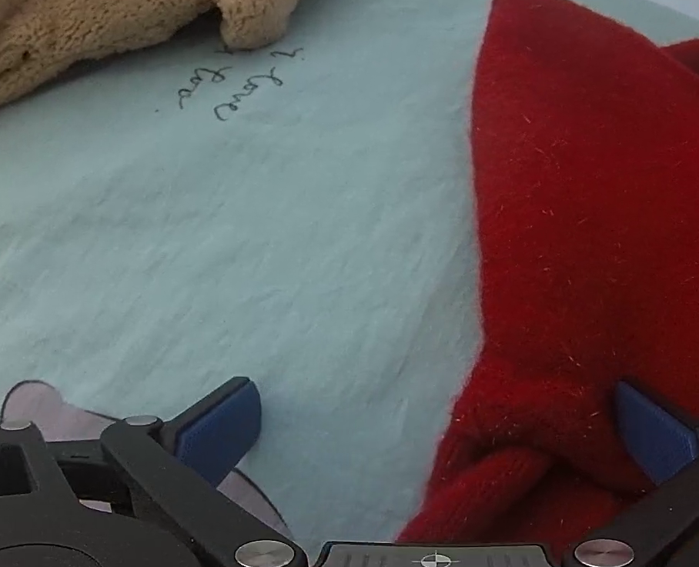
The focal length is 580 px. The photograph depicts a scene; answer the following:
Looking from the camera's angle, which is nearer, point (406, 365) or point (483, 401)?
point (483, 401)

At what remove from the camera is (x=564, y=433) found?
133 millimetres

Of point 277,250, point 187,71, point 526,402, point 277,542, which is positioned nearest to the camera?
point 277,542

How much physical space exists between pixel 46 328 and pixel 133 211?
2.20 inches

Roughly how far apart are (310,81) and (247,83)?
29 mm

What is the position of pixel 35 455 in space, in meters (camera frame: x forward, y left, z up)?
(0.085, 0.054, -0.029)

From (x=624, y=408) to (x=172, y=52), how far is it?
10.11 inches

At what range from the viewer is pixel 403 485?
15.2 centimetres

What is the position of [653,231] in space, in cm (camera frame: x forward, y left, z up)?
(17.7, -10.3, 1.7)

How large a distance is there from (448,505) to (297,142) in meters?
0.15

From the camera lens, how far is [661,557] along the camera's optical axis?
0.06 m

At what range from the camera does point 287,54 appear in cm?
26.2

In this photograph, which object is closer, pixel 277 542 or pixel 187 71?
pixel 277 542

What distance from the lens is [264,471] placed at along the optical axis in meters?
0.15

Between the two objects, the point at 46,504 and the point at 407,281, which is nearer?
the point at 46,504

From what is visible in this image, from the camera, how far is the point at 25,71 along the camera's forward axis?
238 millimetres

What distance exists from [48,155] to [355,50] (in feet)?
0.50

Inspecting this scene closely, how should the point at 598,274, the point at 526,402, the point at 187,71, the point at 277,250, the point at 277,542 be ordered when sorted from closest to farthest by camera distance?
the point at 277,542, the point at 526,402, the point at 598,274, the point at 277,250, the point at 187,71

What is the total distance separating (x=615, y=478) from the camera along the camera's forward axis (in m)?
0.13

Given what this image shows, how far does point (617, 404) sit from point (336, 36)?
218 mm

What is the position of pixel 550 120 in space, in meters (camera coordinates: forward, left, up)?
(0.201, -0.074, 0.061)

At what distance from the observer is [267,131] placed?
23.0cm

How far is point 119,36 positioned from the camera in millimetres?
239
